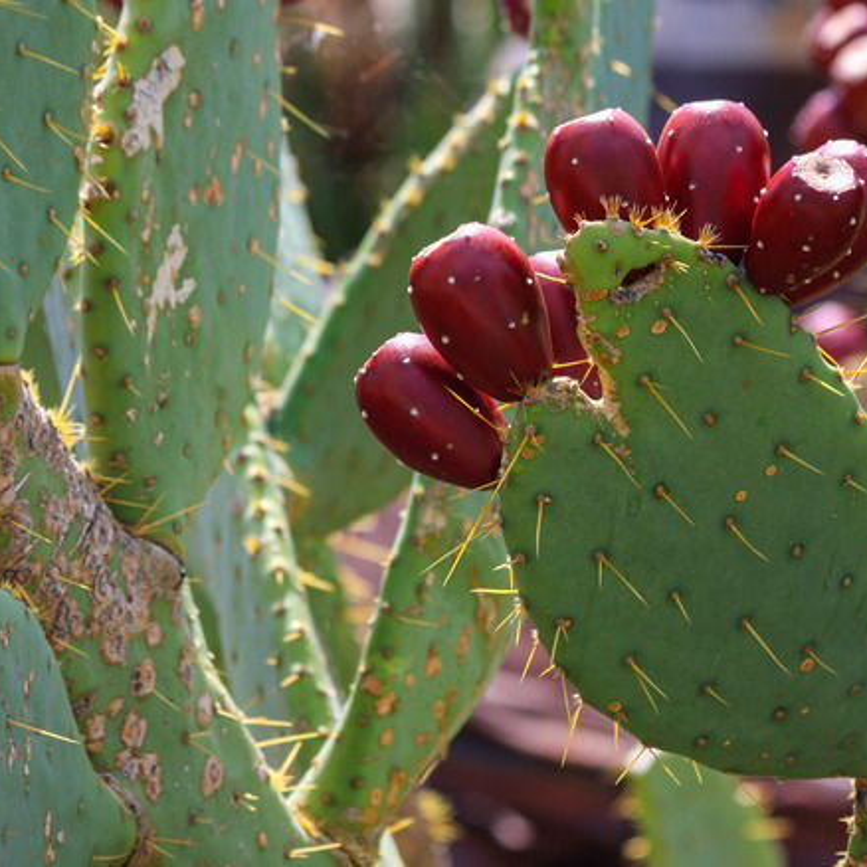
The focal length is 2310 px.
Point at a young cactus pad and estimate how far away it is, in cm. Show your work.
Location: (715, 525)
Endpoints: (596, 224), (810, 774)
Apparent size = √((810 - 596)² + (774 - 224)²) = 590 px
Real size ≈ 19.7 cm
Distance = focal length · real size / apparent size = 2310 · 19.7 / 590 = 77.1 cm
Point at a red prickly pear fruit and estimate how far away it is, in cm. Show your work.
Location: (483, 309)
Endpoints: (446, 236), (525, 390)
Apparent size = √((525 - 446)² + (390 - 236)²) = 173 px
Real size ≈ 5.4 cm
Distance = focal length · real size / apparent size = 2310 · 5.4 / 173 = 72.1 cm
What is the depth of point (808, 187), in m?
0.716
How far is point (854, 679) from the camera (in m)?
0.803
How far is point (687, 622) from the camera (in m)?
0.781
